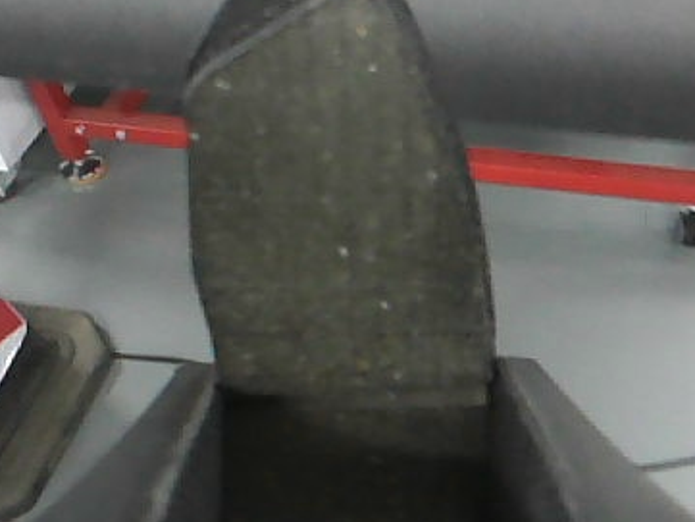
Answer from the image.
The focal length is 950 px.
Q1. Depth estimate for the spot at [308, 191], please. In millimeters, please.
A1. 110 millimeters

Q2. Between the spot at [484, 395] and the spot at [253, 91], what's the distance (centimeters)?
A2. 4.7 centimeters

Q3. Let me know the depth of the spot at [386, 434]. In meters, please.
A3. 0.121 meters

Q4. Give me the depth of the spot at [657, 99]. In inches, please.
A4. 23.3 inches

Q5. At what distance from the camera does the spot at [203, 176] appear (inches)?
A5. 4.3 inches

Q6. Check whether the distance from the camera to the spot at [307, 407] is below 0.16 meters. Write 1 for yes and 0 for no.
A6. 1

